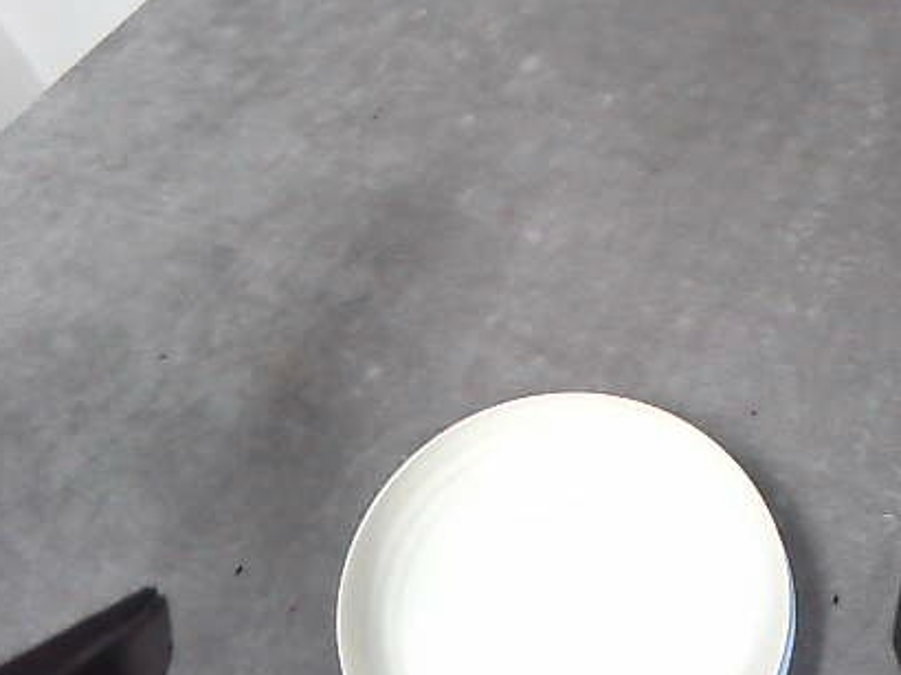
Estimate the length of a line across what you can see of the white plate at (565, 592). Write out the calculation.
Real size ≈ 20.4 cm
Opposite edges: (337, 616), (792, 616)
Size in pixels = 792 - 337 = 455 px
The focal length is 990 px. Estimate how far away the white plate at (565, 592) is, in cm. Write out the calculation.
Depth = focal length · real size / size in pixels = 990 · 20.4 / 455 = 44.4 cm
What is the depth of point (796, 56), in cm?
66.4
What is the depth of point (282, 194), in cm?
70.0
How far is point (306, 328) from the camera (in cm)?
61.2
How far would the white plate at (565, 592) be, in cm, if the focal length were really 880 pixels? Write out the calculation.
Depth = focal length · real size / size in pixels = 880 · 20.4 / 455 = 39.5 cm
